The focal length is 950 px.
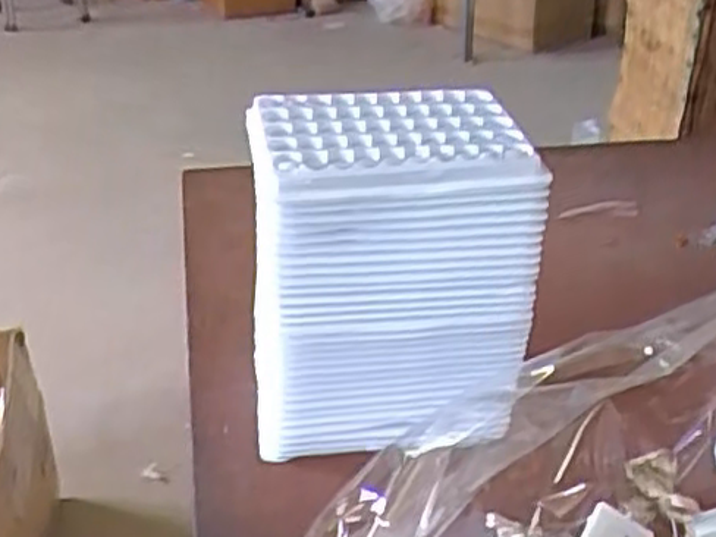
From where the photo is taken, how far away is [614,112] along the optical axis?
1.596 metres

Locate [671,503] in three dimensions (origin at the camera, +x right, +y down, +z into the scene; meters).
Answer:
(0.139, 0.105, 0.416)

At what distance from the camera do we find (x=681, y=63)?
1353 millimetres

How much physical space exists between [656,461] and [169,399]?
53.67 inches

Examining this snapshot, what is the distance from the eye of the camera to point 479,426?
489 millimetres

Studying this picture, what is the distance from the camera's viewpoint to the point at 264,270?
0.514 metres

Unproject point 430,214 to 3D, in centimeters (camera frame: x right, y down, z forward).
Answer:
(3.3, -2.4, 42.7)

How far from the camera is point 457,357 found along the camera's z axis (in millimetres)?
468

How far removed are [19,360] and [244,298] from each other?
800mm

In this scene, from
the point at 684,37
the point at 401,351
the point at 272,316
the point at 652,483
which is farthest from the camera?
the point at 684,37

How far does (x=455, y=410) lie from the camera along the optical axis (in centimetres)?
48.2

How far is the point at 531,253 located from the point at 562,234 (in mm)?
278

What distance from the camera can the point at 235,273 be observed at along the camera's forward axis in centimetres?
62.7

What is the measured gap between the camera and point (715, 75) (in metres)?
1.364

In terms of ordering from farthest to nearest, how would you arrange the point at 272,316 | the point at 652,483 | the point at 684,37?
the point at 684,37
the point at 272,316
the point at 652,483

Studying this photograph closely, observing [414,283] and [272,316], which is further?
[272,316]

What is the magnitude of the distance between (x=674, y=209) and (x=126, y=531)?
3.121 ft

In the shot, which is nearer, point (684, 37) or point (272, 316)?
point (272, 316)

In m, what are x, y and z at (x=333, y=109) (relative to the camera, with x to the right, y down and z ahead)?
(-0.012, -0.078, 0.462)

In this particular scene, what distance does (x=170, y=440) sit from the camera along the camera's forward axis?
157.5 cm

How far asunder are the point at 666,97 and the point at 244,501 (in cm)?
113.7

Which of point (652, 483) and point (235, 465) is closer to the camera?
point (652, 483)

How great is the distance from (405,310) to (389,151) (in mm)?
81
